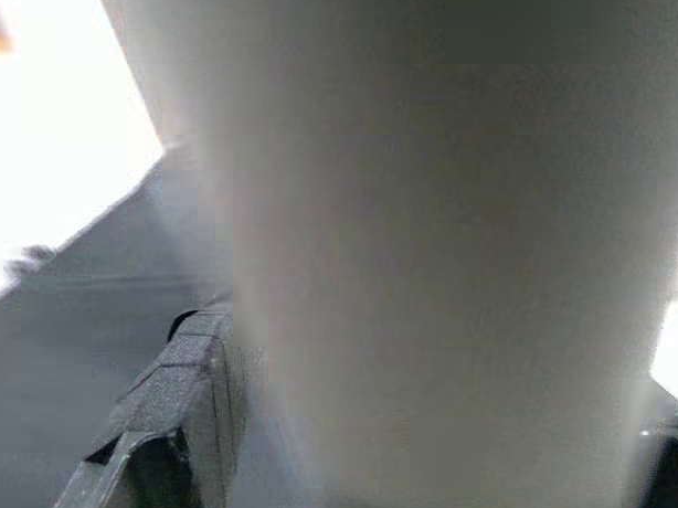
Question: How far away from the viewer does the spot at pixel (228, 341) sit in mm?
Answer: 78

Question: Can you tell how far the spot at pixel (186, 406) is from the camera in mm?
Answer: 64

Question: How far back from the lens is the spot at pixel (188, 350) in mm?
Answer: 76

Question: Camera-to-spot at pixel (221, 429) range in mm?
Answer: 72

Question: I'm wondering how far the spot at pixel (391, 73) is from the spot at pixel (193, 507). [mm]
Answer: 65

